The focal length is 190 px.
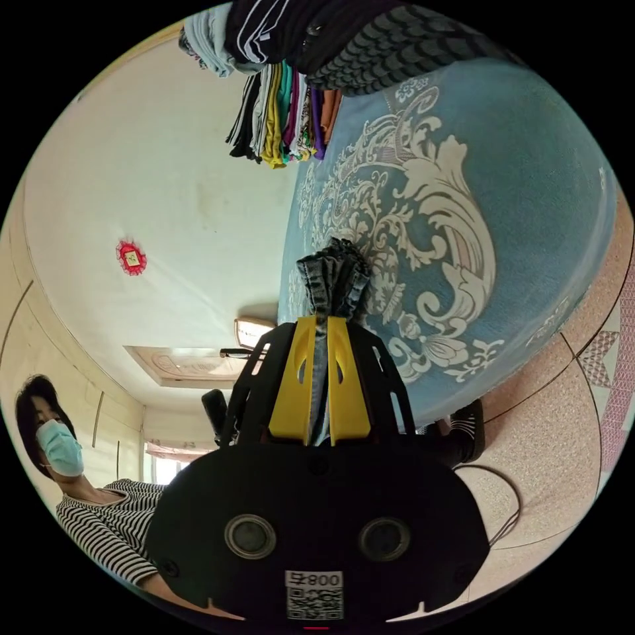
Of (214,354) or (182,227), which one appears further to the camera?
(214,354)

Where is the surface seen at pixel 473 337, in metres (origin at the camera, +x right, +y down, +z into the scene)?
(0.111, 0.010, 0.106)

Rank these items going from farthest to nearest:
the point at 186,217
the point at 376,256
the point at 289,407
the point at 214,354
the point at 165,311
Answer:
1. the point at 214,354
2. the point at 165,311
3. the point at 186,217
4. the point at 376,256
5. the point at 289,407

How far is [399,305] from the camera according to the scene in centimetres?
15.1

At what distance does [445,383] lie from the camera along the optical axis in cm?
14.2

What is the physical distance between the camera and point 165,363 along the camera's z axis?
1829 millimetres

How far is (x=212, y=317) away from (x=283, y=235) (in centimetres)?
87.9

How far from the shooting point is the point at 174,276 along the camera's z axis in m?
1.011

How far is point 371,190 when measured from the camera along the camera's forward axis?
18.6 cm

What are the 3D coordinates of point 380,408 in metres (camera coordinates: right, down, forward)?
(0.024, 0.033, 0.066)

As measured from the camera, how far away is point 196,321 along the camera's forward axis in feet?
4.465

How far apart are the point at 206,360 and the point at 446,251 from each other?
2.334 m

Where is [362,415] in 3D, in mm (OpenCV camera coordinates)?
(17, 35, 65)

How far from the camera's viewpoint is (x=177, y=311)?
4.031 feet

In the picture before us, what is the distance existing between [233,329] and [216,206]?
1.015m

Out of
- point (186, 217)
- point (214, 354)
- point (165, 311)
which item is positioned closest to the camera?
point (186, 217)

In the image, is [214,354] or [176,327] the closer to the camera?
[176,327]

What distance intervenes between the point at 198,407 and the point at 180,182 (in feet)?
11.031

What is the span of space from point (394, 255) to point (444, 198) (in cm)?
6.9

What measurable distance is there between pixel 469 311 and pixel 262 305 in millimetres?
1402

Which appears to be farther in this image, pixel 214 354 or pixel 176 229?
pixel 214 354

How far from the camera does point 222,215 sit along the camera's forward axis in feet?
2.766

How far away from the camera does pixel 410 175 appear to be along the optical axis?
0.120 metres
